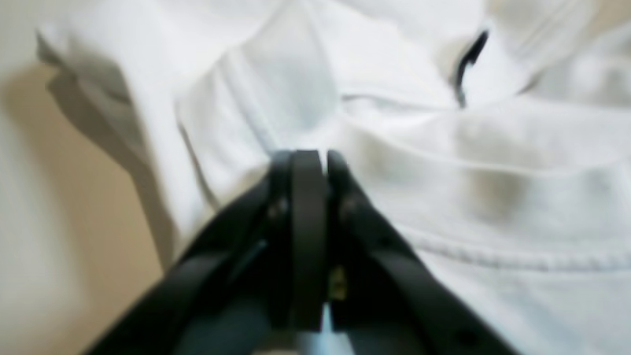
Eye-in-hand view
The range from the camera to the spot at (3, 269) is 13 cm.
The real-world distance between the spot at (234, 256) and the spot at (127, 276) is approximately 7 cm.
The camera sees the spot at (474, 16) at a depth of 17 cm.
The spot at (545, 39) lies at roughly 17 cm from the camera.
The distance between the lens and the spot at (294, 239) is 10 cm.
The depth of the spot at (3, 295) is 12 cm.
